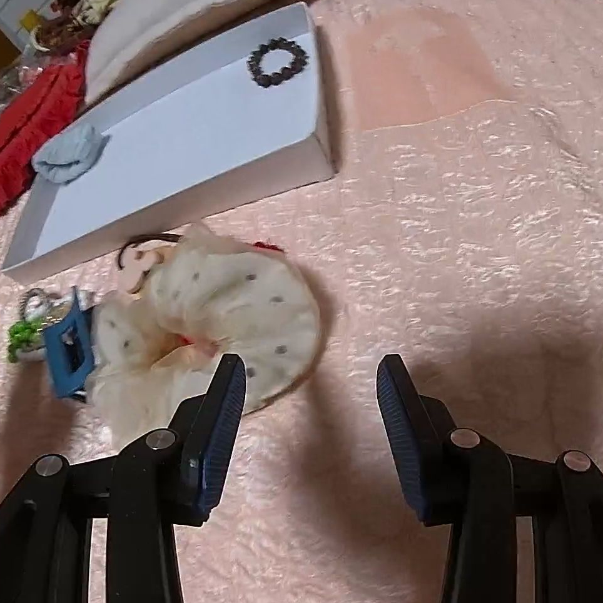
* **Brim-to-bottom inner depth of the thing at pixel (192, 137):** 2.9 centimetres
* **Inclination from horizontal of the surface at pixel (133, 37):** 45 degrees
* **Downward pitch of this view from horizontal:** 57 degrees
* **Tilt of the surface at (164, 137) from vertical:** 89 degrees
